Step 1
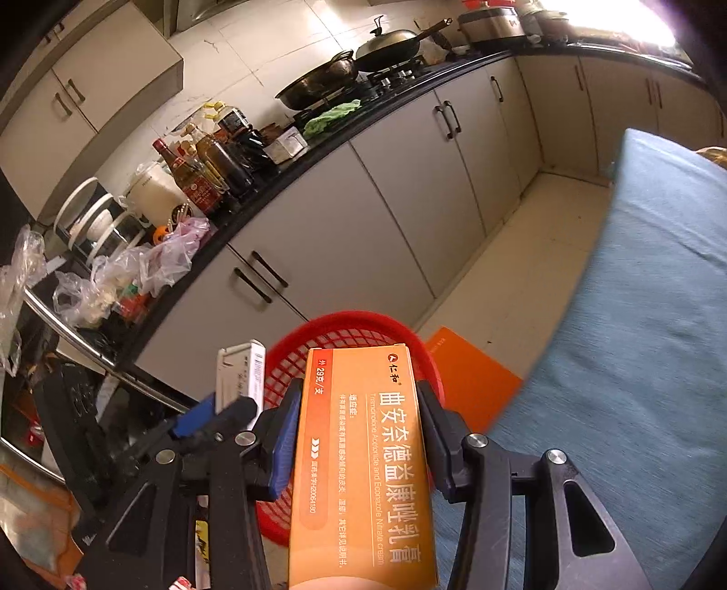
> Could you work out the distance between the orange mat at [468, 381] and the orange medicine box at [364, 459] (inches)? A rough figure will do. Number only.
12
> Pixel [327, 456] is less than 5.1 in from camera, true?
yep
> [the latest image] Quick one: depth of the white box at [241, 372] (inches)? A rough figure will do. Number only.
8
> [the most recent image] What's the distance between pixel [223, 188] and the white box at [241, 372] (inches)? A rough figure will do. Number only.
24
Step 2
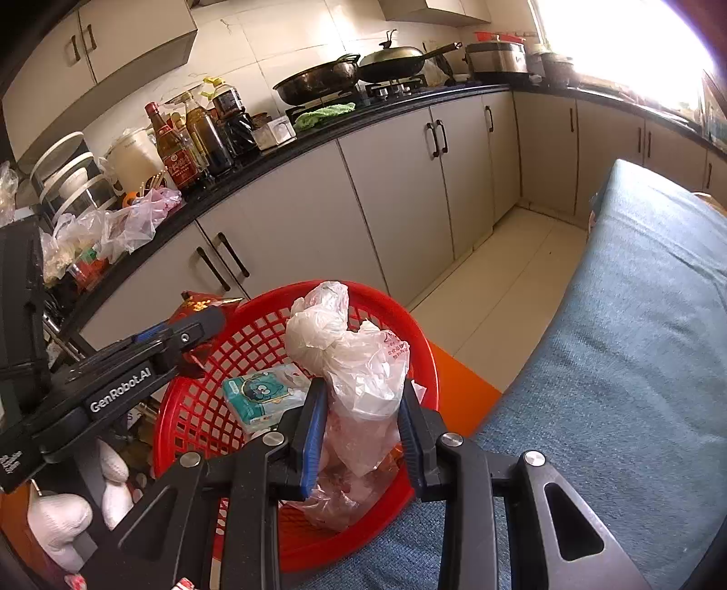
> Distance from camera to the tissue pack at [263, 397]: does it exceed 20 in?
nope
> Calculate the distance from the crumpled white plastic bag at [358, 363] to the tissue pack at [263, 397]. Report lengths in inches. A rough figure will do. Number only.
5
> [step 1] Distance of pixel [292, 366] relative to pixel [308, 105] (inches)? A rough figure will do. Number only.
35
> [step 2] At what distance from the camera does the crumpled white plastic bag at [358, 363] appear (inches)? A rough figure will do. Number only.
4
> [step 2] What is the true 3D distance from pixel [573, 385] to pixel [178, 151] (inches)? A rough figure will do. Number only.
32
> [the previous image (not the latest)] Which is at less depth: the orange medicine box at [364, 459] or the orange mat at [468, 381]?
orange medicine box
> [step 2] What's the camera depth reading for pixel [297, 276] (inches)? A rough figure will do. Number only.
28
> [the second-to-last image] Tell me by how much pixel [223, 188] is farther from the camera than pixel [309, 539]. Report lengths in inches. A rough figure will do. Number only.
22
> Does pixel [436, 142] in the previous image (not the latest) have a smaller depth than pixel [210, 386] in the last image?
nope
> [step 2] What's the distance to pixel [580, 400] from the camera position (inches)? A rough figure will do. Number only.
4
